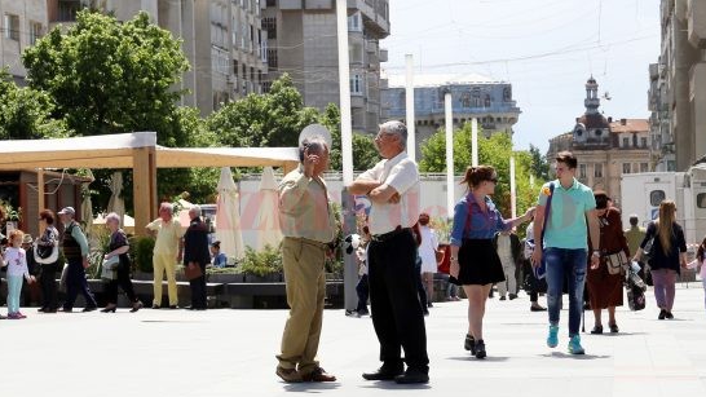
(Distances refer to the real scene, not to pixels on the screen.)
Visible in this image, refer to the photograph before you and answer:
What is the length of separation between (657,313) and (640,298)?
137 inches

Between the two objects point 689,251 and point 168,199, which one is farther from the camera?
point 168,199

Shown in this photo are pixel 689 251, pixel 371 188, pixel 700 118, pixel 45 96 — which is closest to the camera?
pixel 371 188

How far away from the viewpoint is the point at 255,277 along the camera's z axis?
90.1 ft

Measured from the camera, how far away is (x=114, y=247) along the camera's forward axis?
25.5 meters

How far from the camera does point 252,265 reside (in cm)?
2754

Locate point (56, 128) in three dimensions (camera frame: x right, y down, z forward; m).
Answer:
(-9.45, -2.22, 52.97)

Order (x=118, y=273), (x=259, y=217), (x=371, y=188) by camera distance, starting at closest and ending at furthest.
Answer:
(x=371, y=188) < (x=118, y=273) < (x=259, y=217)

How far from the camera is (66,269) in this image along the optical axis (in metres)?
25.5

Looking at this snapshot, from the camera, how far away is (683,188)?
5049 centimetres

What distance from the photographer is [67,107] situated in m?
58.1

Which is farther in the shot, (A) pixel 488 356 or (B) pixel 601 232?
(B) pixel 601 232

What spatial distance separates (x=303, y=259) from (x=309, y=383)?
881 millimetres

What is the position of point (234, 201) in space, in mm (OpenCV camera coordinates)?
(-2476, 54, 34771)

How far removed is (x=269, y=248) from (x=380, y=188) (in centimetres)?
1632

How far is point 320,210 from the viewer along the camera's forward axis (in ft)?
38.6

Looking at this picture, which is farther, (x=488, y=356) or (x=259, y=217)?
(x=259, y=217)

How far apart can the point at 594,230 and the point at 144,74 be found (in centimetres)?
4548

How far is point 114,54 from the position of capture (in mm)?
58043

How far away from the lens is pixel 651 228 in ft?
68.8

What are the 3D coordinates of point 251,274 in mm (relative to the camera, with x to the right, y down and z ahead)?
(-1685, 1266, 27568)

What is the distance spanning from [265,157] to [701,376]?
20575mm

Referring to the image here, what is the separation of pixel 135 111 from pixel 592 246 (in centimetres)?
4552
